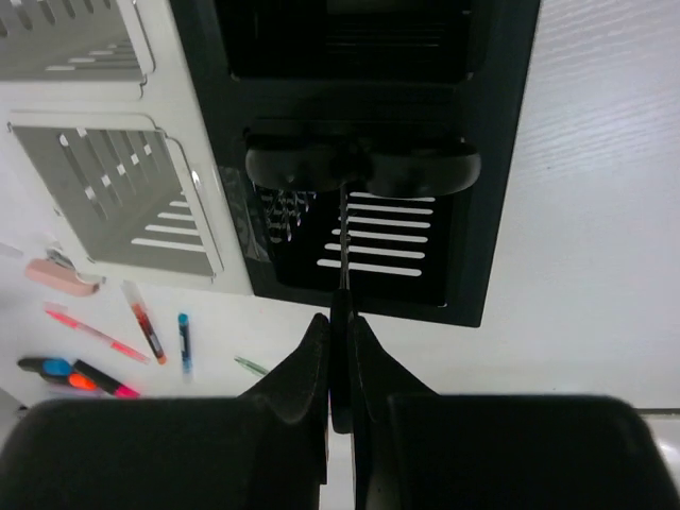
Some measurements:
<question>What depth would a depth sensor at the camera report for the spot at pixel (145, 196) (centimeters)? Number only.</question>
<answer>25.0</answer>
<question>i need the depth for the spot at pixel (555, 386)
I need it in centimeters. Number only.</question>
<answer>38.1</answer>
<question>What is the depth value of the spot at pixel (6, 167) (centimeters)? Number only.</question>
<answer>38.0</answer>
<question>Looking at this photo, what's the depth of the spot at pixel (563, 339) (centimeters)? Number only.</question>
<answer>34.2</answer>
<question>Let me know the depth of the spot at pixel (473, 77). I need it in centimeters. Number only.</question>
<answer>11.4</answer>
